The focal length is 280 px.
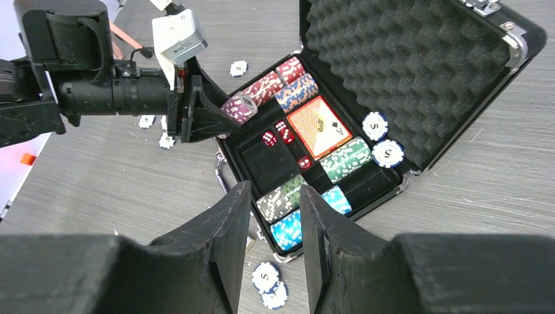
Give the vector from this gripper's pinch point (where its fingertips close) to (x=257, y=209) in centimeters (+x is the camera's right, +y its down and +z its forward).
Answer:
(-2.8, 5.8, 26.0)

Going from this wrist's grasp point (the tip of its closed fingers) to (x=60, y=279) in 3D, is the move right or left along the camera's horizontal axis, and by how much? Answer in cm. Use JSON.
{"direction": "left", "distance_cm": 2.1}

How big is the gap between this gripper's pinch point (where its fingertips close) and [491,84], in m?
0.20

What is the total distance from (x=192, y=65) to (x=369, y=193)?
28.8 centimetres

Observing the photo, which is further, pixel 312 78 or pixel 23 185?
pixel 23 185

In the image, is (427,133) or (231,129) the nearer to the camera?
(427,133)

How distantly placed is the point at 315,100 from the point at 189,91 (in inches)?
8.17

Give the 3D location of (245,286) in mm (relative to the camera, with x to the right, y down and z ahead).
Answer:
(-50, 188, 413)

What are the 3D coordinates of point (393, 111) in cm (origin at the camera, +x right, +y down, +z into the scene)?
(14.8, -6.0, 36.7)

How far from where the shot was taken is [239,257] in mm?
112

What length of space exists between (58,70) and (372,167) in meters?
0.39

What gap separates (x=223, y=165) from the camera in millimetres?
498

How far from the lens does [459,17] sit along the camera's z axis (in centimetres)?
22.5

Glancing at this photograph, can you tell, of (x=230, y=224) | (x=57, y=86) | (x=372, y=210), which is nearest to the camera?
(x=230, y=224)

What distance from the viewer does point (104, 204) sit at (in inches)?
21.57

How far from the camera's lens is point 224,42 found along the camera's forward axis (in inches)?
24.07

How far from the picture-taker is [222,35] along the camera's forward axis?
62.3cm

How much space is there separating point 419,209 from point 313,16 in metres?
0.32

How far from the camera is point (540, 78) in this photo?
1.300ft

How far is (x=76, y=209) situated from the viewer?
56.4cm

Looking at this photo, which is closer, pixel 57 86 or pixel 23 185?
pixel 57 86

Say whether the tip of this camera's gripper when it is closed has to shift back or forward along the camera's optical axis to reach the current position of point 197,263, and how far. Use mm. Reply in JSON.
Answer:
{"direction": "back", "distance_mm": 95}

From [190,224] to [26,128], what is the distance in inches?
11.20

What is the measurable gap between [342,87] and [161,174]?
1.188 feet

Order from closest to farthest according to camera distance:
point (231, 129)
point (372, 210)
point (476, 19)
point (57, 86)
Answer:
point (476, 19) → point (57, 86) → point (372, 210) → point (231, 129)

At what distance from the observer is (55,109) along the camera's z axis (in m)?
0.28

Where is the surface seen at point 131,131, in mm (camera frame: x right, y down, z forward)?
(-314, -57, 597)
